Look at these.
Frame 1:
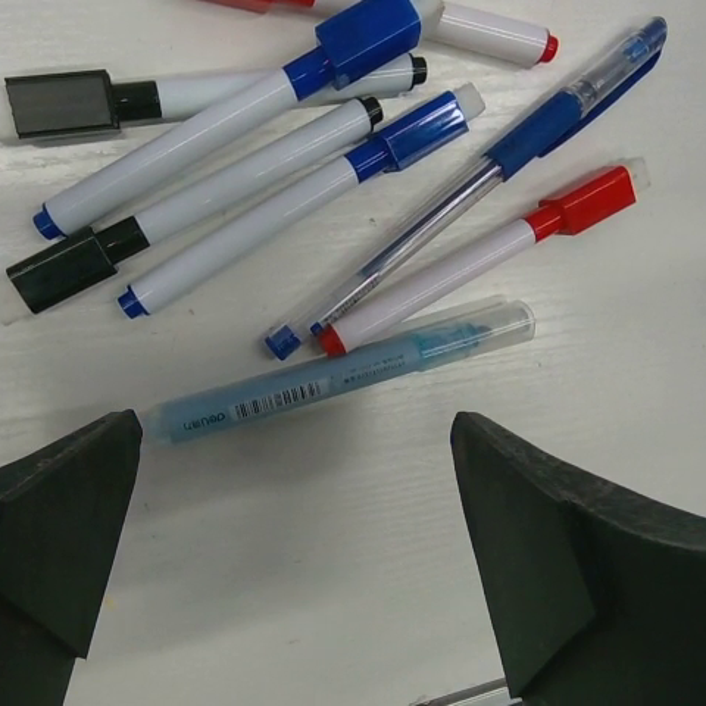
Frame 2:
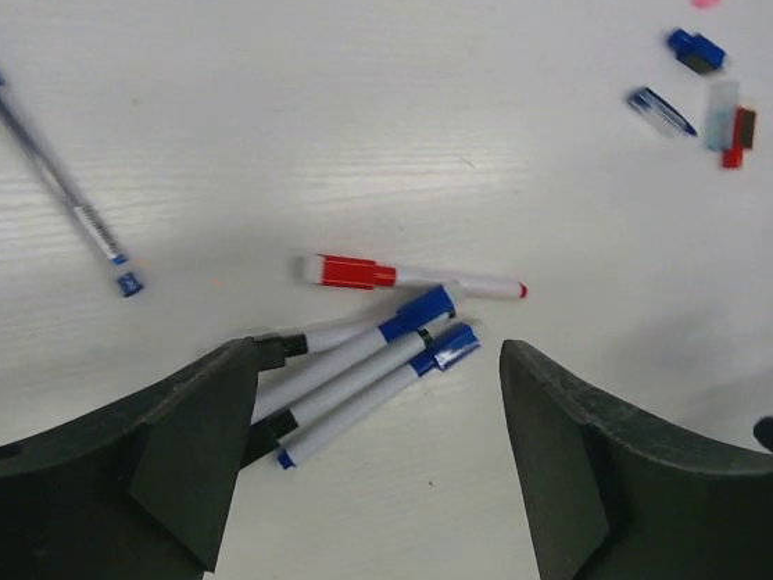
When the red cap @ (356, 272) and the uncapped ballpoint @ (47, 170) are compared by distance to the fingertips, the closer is the red cap.
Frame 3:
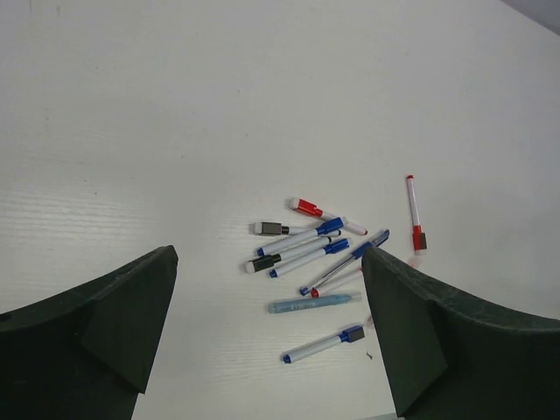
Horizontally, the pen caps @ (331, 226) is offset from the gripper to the right.
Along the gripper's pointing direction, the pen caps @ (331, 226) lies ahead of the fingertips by 15.3 cm.
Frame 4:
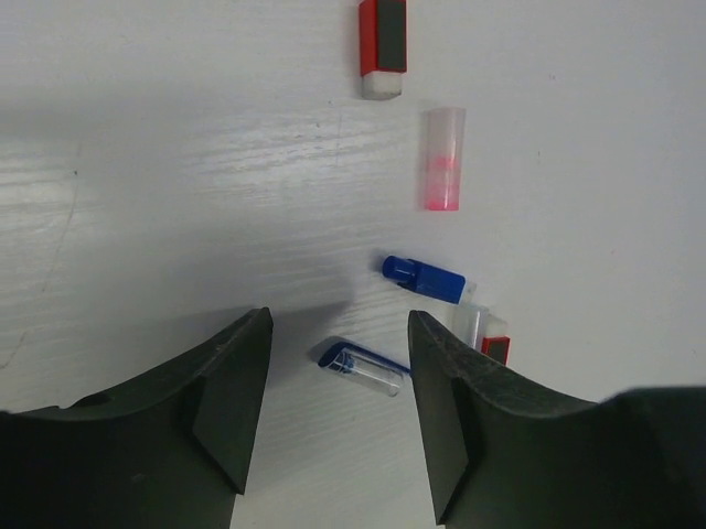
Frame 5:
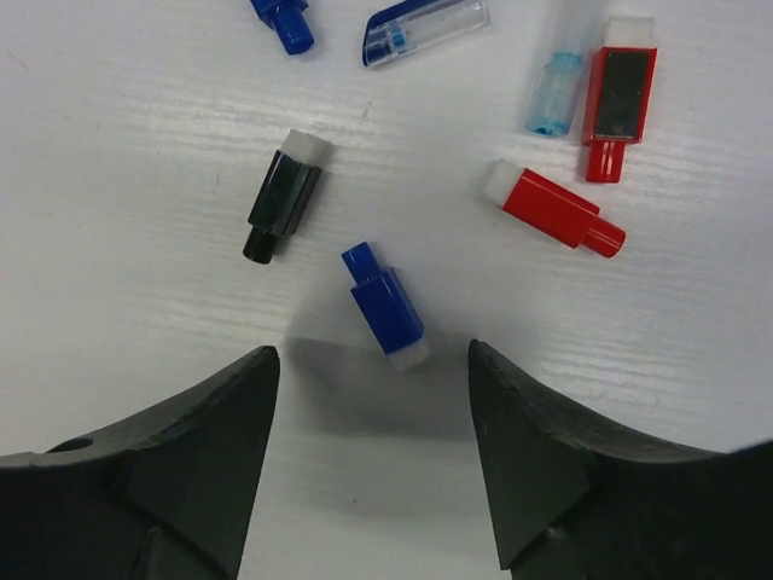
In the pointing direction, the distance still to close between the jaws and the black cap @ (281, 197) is 2.7 cm.
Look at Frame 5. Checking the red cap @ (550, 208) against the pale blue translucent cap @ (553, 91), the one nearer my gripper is the red cap.
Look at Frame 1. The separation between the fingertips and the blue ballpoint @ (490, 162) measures 9.3 cm.
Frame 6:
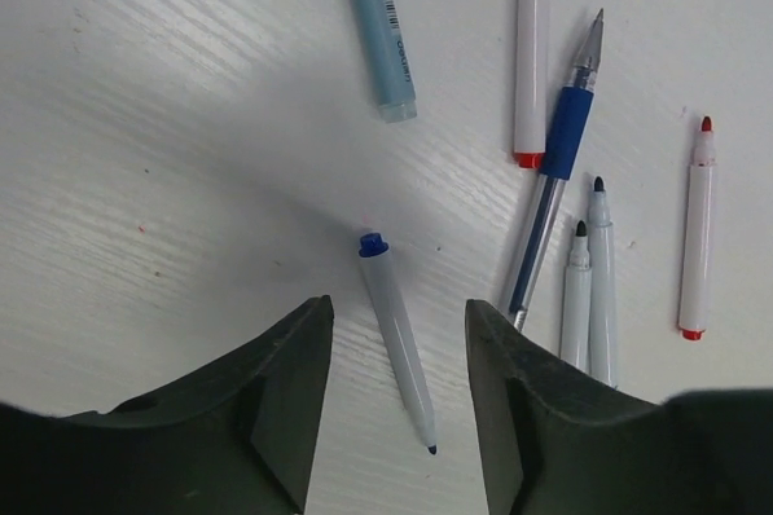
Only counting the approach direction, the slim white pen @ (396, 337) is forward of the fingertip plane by 0.6 cm.
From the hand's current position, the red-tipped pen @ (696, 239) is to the right.
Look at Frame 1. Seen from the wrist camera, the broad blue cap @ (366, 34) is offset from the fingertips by 1.8 cm to the right.
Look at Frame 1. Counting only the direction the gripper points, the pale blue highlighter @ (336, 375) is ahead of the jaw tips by 2.0 cm.
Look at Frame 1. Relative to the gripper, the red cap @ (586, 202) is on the right.
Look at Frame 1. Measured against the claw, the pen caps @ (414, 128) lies right.
